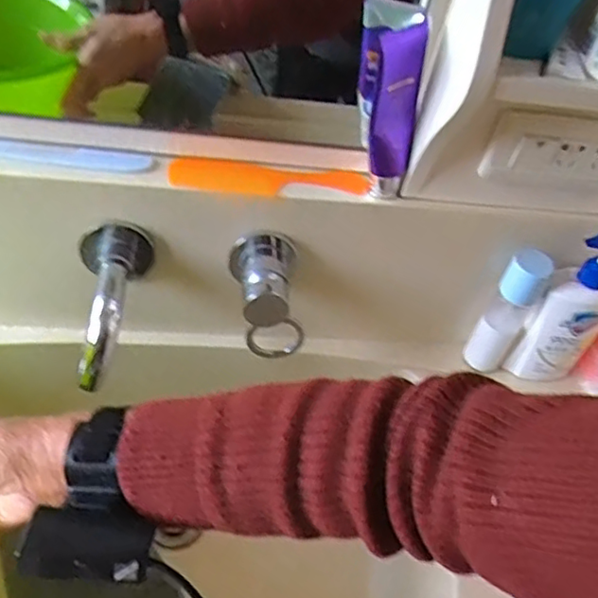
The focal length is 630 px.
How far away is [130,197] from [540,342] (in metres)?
0.45

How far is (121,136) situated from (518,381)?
1.659 ft

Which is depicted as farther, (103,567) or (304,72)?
(304,72)

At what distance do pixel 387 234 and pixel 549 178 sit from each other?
0.16m

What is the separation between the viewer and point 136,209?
571 millimetres

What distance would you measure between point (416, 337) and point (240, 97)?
1.485ft

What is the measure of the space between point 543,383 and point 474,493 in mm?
479

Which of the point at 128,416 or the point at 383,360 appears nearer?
the point at 128,416

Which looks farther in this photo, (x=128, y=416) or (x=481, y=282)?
(x=481, y=282)

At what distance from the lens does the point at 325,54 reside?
0.92 m

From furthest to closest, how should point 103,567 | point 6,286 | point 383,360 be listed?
point 383,360 > point 6,286 > point 103,567

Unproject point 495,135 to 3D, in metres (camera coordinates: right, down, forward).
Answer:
(0.174, -0.145, 0.552)

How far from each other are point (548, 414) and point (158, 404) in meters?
0.23

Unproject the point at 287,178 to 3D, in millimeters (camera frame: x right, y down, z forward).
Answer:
(-11, -114, 590)

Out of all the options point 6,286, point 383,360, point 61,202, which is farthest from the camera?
point 383,360

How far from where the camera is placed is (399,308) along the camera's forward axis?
2.291ft

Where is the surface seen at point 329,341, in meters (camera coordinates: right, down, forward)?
(0.034, 0.047, 0.700)

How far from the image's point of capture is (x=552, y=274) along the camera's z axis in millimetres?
618

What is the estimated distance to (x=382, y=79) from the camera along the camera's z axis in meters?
0.52

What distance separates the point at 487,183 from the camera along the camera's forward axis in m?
0.59

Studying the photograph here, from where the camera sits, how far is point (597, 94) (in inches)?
18.43

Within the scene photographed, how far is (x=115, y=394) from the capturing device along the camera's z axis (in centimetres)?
68.1

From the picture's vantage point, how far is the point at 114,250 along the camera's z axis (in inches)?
23.20
